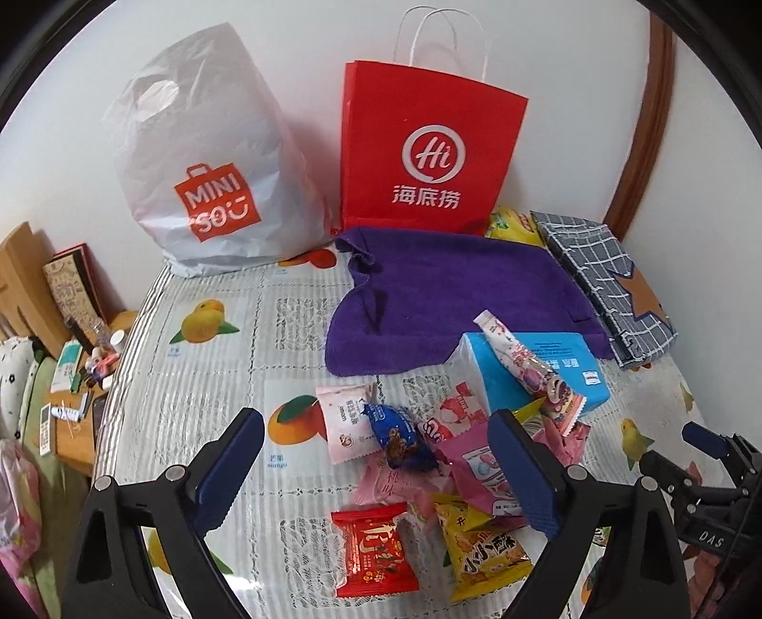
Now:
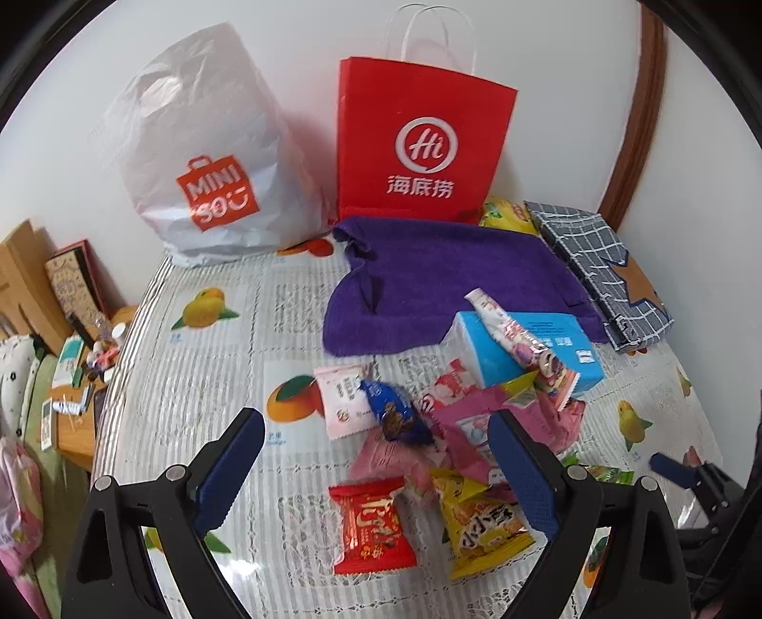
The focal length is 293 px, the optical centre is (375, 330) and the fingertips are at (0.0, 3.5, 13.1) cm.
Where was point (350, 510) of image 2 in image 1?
[352, 536]
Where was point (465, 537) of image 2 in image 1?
[467, 563]
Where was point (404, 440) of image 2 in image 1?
[408, 466]
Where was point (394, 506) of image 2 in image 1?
[397, 532]
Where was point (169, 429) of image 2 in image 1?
[169, 448]
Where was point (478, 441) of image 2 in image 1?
[484, 476]
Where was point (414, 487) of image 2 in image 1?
[417, 513]
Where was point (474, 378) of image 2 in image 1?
[480, 403]
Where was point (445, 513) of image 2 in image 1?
[447, 539]
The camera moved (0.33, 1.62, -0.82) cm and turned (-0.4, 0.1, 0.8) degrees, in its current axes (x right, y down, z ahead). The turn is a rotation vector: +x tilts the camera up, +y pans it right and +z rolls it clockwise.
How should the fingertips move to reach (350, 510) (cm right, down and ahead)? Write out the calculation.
In image 1: (352, 536)
Lens distortion: too large to triangulate
Estimated depth ≈ 17.2 cm
Right of the camera ≈ -1.8 cm
Down from the camera ≈ 12.3 cm
Offset = (right, down, depth) - fingertips = (-1.8, 12.3, 17.2) - (0.0, 3.5, 13.1) = (-1.8, 8.8, 4.1) cm
Between the fingers? no
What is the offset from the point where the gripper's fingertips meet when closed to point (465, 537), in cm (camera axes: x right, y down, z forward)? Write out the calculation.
In image 1: (467, 563)
Lens distortion: too large to triangulate
Estimated depth ≈ 15.1 cm
Right of the camera ≈ 5.9 cm
Down from the camera ≈ 13.6 cm
Offset = (right, down, depth) - fingertips = (5.9, 13.6, 15.1) - (0.0, 3.5, 13.1) = (5.9, 10.1, 2.0) cm
Between the fingers? no
